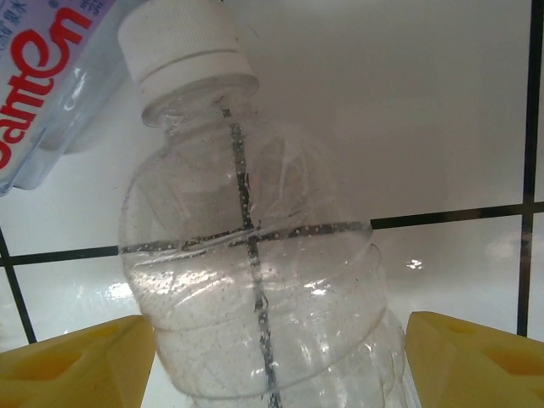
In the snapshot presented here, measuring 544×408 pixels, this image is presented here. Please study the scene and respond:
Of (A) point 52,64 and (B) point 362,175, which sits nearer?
(A) point 52,64

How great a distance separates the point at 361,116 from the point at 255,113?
0.119ft

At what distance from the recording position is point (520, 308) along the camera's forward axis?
0.128m

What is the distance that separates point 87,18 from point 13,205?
0.290 feet

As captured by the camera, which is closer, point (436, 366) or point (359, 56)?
point (436, 366)

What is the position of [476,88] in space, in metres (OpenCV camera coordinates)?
(0.068, -0.039, 0.110)

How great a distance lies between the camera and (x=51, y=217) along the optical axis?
129mm

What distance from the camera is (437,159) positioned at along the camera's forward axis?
11.6cm

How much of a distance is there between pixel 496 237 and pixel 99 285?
0.154 meters

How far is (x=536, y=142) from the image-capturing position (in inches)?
4.46

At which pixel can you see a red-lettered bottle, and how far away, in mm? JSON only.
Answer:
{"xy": [51, 94], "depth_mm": 84}

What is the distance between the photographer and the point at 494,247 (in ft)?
0.402

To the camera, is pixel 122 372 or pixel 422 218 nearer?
pixel 122 372

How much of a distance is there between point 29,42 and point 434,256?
5.37 inches

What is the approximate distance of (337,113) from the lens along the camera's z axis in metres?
0.115

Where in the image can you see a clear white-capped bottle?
(256, 280)

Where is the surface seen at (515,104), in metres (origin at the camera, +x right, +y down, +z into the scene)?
(0.081, -0.035, 0.111)

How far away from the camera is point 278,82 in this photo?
0.372 feet

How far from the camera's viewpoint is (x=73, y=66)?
0.275ft
